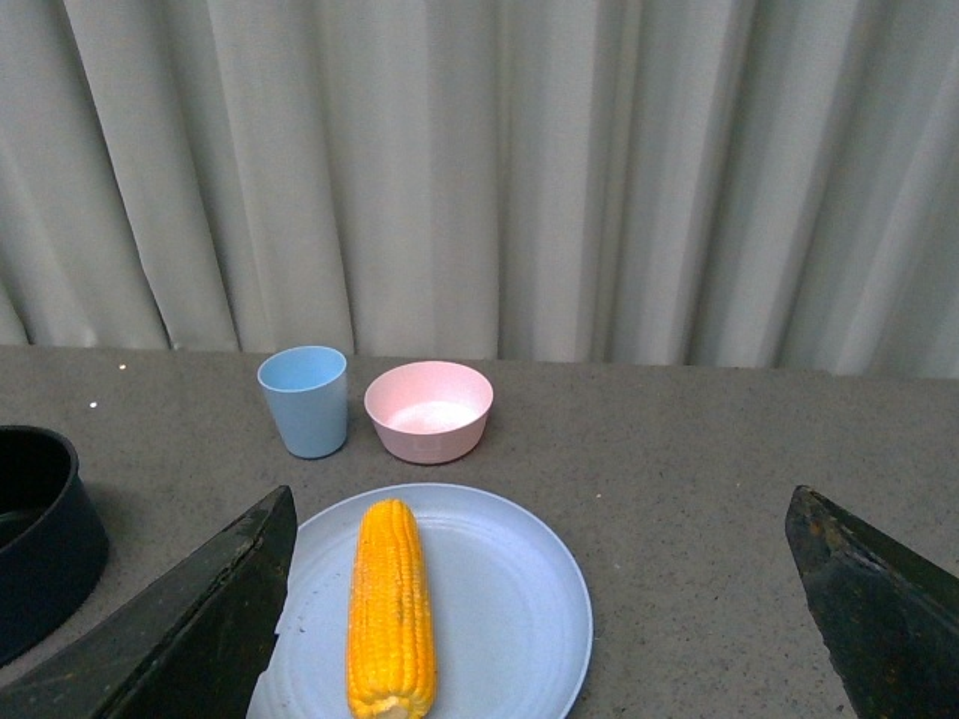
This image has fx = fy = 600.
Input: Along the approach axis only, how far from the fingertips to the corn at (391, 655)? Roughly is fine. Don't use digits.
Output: thirteen centimetres
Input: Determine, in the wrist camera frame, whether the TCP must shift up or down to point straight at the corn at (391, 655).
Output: down
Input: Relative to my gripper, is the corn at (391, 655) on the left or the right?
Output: left
